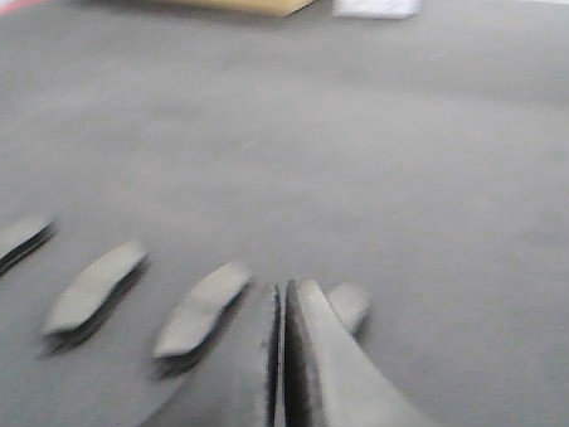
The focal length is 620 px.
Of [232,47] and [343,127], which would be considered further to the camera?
[232,47]

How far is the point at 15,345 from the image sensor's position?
434mm

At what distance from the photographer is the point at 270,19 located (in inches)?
44.91

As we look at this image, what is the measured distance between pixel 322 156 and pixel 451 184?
13.7cm

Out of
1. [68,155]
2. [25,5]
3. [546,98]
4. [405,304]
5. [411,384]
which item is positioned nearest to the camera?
[411,384]

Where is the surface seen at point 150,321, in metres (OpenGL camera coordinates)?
(-0.097, -0.078, -0.455)

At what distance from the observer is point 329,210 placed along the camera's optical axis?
578mm

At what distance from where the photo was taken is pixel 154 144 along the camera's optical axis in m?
0.692

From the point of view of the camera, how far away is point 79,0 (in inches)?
49.17

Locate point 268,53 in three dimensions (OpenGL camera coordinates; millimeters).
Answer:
(-25, 255, -976)

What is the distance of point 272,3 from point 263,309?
3.736ft

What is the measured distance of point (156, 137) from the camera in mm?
704

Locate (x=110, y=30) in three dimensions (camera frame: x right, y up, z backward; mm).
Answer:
(-304, 319, -1068)

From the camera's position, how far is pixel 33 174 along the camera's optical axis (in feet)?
2.072

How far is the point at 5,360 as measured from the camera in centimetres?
42.3

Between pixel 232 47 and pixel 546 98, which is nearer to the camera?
pixel 546 98

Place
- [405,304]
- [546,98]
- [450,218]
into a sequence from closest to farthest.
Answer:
[405,304] < [450,218] < [546,98]

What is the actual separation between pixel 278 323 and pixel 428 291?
390 millimetres

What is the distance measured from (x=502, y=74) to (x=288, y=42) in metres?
0.347

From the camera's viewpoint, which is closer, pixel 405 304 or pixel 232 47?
pixel 405 304

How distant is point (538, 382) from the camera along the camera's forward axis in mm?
409

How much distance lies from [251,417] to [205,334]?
14.02 inches

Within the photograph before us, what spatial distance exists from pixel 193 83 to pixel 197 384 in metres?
0.799
